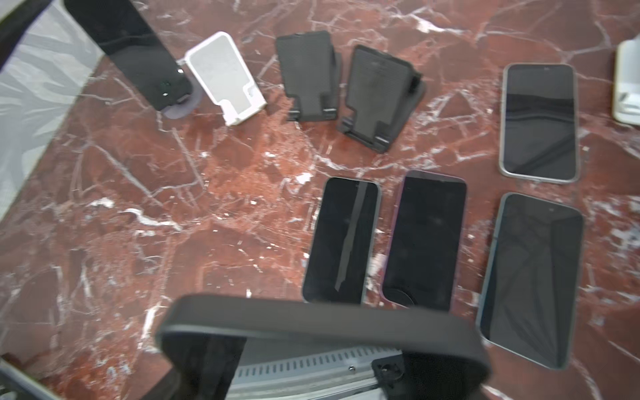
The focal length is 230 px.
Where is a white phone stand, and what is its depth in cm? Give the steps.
Pixel: (214, 60)
Endpoints: (205, 92), (246, 66)
Size in the image = sqrt((246 - 205)^2 + (92 - 66)^2) = 49 px
Actual size: about 6.7 cm
Depth = focal length * actual size / size in the image = 230 * 6.7 / 49 = 31.4 cm
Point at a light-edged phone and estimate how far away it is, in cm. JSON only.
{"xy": [538, 129], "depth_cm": 26.3}
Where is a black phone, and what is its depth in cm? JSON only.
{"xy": [430, 209], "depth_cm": 26.1}
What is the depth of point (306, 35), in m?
0.258
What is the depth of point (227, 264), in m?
0.297
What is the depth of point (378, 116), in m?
0.267
